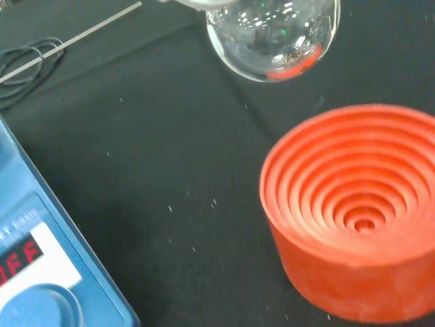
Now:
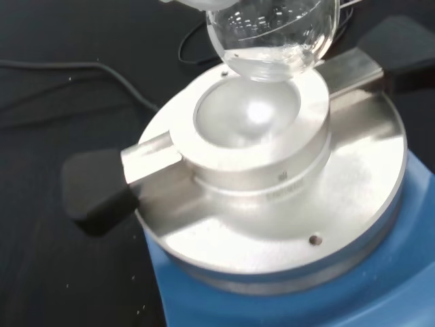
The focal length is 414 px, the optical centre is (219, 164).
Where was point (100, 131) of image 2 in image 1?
out of view
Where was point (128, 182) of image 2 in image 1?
out of view
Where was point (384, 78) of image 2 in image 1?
out of view
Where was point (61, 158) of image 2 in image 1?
out of view
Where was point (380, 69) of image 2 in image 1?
out of view
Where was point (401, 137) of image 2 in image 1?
out of view
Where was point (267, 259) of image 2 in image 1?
out of view
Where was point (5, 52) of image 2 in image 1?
out of view
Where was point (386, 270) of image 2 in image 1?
out of view
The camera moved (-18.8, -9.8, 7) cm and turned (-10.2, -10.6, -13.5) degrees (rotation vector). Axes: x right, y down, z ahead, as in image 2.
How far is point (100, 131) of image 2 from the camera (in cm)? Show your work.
In image 1: out of view, so can't triangulate
Depth ≈ 39.9 cm
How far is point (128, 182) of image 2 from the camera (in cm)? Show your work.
In image 1: out of view, so can't triangulate
Depth ≈ 19.4 cm
